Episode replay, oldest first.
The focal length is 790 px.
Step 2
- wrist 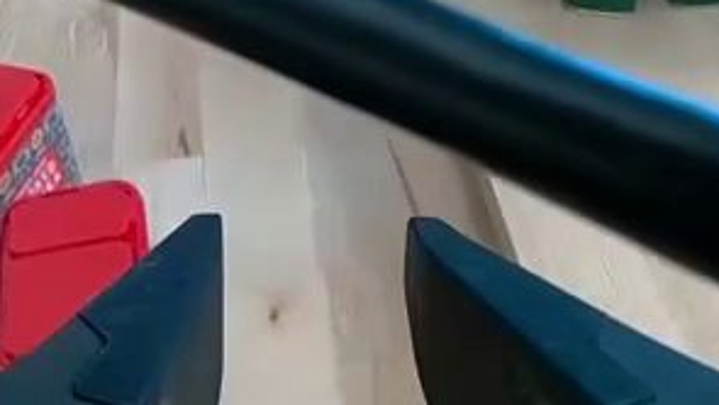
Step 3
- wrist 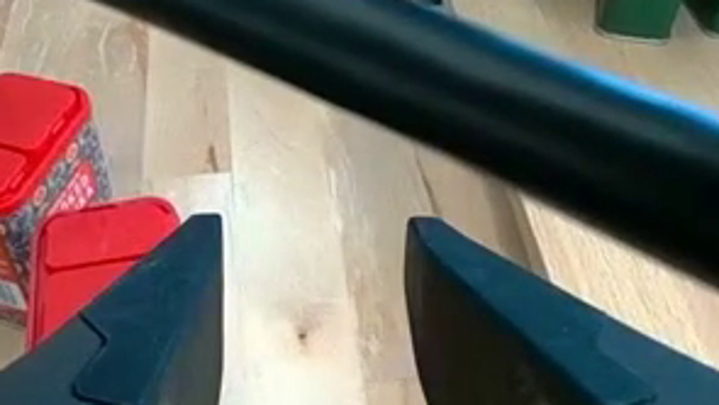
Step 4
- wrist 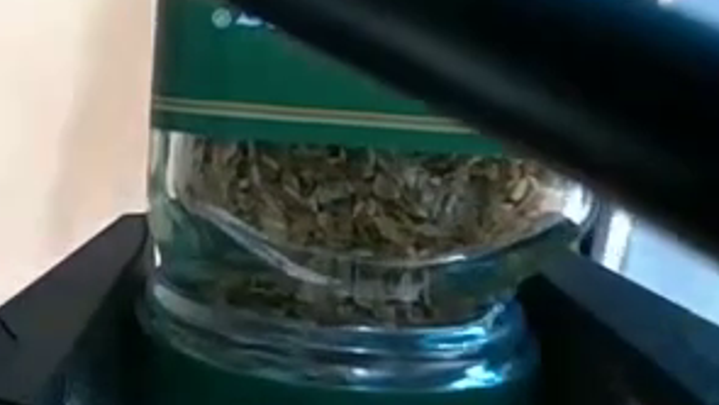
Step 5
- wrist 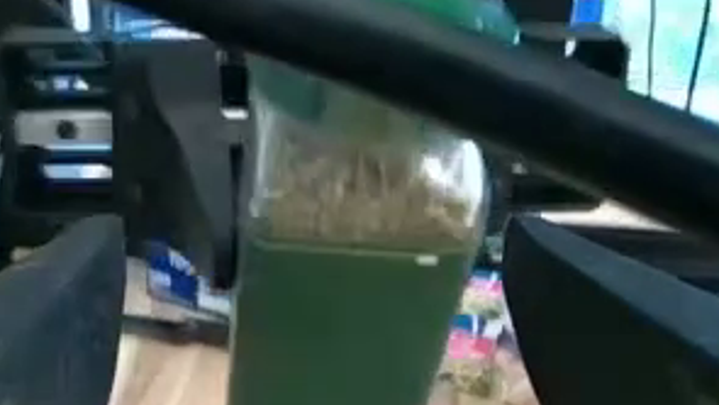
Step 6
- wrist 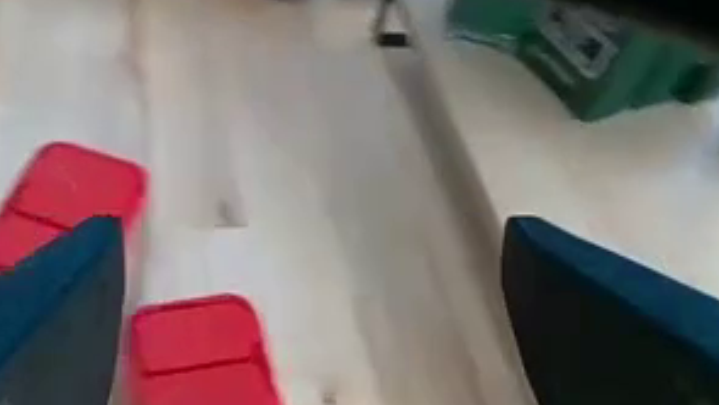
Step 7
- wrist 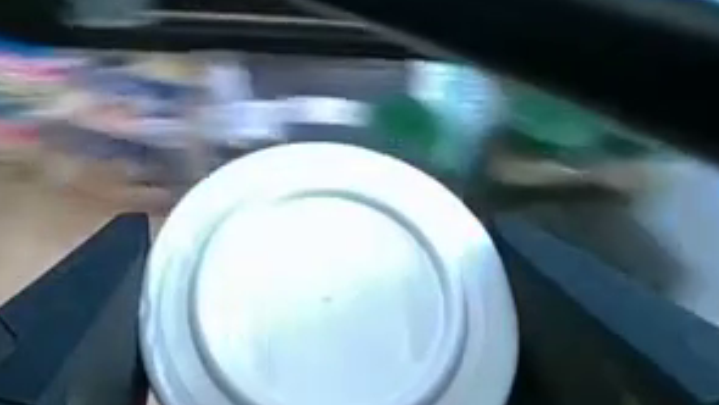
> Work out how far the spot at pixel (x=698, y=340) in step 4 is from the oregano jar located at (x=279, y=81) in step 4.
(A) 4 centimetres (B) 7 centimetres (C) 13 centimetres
A
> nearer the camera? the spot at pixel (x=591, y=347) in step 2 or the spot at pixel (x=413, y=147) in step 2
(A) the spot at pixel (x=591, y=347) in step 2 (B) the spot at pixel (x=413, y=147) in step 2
A
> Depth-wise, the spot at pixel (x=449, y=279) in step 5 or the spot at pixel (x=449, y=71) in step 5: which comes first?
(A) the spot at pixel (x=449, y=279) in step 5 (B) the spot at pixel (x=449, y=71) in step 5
B
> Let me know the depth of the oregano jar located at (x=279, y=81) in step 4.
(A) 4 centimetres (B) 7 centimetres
B
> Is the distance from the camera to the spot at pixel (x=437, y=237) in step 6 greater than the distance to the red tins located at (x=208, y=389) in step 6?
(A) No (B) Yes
B
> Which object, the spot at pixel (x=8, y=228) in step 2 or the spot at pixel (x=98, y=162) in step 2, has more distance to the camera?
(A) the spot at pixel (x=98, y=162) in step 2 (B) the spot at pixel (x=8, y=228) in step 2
A
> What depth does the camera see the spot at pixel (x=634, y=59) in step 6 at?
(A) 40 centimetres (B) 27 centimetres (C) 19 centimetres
A
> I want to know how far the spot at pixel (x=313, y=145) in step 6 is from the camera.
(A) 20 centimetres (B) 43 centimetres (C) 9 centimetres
B
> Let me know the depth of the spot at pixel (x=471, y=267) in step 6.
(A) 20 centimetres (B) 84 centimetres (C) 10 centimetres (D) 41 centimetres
D
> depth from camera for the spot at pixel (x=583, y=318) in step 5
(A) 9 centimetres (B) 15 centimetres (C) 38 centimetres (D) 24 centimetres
A
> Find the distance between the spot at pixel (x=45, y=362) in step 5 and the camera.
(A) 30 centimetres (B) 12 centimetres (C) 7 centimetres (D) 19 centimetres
C
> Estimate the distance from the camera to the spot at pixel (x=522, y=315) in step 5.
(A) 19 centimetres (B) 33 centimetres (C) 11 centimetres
C
